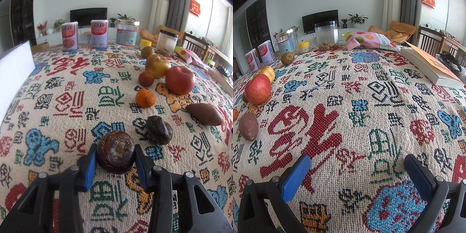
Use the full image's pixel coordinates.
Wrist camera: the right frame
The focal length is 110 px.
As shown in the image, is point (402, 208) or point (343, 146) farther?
point (343, 146)

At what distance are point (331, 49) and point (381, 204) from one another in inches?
17.65

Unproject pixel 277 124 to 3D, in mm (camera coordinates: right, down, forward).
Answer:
(-112, 11, 146)

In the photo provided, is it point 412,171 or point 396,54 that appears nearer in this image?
point 412,171

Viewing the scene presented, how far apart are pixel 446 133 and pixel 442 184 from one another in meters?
0.113

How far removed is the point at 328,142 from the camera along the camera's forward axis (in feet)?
0.404

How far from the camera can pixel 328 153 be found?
115 mm

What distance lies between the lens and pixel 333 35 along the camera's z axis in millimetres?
323

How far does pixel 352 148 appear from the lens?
0.384 ft

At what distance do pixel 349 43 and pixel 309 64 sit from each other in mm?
149

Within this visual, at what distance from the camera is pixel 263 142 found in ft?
0.415

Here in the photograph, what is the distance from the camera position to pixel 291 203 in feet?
0.255

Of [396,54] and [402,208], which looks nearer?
[402,208]

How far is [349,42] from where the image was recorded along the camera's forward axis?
31.2cm

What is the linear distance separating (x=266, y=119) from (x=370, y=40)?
0.372 meters

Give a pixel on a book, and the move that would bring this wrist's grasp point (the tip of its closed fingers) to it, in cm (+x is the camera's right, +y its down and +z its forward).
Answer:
[432,66], offset (19.7, -17.7, 7.4)

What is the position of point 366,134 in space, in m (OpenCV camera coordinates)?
(0.020, 0.021, 0.127)

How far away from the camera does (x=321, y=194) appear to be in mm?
86

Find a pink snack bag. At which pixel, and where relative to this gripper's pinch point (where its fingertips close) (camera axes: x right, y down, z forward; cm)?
[369,40], offset (5.4, -30.6, 18.0)
